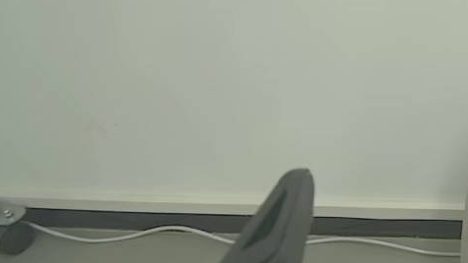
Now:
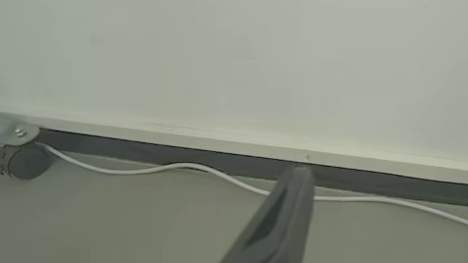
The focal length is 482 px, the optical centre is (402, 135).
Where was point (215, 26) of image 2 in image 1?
[200, 113]
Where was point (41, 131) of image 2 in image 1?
[26, 210]
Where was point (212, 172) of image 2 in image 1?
[193, 231]
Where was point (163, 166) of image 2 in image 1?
[144, 231]
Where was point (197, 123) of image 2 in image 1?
[178, 190]
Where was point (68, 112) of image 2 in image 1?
[52, 191]
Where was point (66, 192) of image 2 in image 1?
out of view
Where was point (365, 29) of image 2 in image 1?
[323, 110]
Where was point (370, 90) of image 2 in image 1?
[327, 154]
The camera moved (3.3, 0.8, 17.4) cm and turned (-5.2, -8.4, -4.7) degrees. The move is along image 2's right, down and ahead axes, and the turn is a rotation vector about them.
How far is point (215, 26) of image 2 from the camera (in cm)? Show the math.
Match in image 1: (200, 113)
Lens distortion: small
Without the rotation = (200, 113) rotated by (5.2, 8.4, 4.7) degrees = (281, 58)
Shift in x = 281 - 215 = 66 px
Pixels from centre = 281 - 402 = -121 px
Depth = (focal length · move right - pixels from centre · move ahead) / shift = (482 · 3.3 - (-121) · 17.4) / 66 = (1590.6 - (-2105.4)) / 66 = 3696 / 66 = 56.0 cm
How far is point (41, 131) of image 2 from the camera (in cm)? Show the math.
Match in image 1: (26, 210)
Lens distortion: too large to triangulate
Estimated depth ≈ 75.4 cm
